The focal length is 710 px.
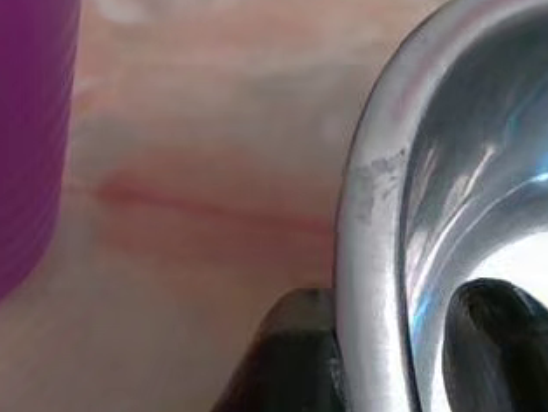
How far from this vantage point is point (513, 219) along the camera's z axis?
158 millimetres

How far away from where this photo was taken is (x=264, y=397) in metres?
0.07

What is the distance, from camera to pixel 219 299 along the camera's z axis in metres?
0.15

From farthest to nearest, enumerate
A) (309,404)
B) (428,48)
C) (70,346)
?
(70,346)
(428,48)
(309,404)

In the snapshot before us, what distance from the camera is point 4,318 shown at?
139mm

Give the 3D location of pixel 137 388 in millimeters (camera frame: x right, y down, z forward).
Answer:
(-25, 34, 135)

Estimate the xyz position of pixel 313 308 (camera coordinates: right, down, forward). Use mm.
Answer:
(5, 12, 84)

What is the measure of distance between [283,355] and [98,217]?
0.306ft

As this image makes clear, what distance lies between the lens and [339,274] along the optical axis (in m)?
0.09

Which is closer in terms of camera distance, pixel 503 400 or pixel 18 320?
pixel 503 400

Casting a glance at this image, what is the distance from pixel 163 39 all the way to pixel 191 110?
0.083 feet

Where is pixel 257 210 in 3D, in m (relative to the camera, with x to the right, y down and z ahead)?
(-0.003, 0.001, 0.165)

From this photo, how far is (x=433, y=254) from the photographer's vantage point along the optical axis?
0.478ft

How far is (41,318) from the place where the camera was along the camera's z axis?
14.0 cm

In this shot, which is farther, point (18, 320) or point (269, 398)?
point (18, 320)

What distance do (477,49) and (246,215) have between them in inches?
2.62

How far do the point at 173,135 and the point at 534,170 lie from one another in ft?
0.28

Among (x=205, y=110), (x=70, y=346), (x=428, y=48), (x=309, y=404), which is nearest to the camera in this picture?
(x=309, y=404)

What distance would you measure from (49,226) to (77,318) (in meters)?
0.02

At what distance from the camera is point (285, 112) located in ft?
0.61

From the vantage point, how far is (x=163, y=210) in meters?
0.16

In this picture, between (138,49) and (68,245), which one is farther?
(138,49)
